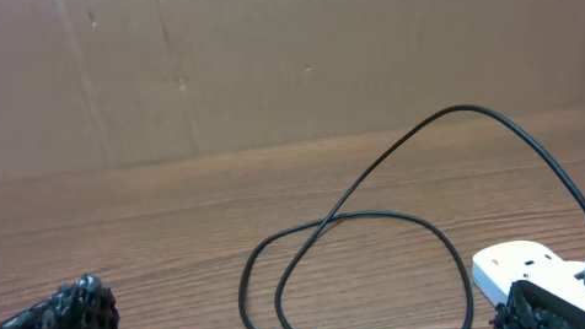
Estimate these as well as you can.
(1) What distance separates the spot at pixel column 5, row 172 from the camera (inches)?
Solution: 26.7 in
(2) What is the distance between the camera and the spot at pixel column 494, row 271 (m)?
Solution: 0.296 m
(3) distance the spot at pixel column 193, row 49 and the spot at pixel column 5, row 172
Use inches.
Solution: 15.2 in
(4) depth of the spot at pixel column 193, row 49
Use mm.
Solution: 585 mm
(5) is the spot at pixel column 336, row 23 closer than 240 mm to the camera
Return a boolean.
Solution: false
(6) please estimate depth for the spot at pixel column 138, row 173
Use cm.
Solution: 62.7 cm
